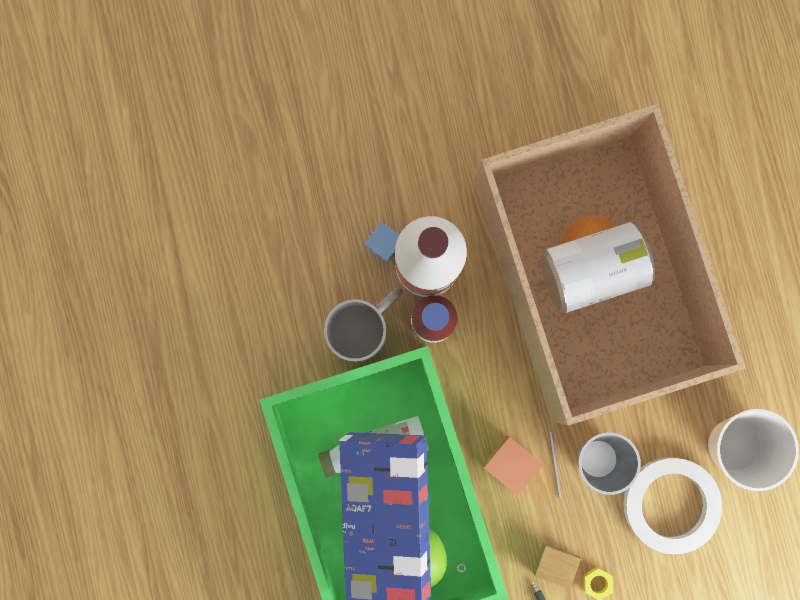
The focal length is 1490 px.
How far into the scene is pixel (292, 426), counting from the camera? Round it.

1.8 m.

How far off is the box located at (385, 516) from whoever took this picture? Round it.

1.6 m.

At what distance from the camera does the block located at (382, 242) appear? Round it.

1.7 m.

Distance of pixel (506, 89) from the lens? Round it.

1.8 m.

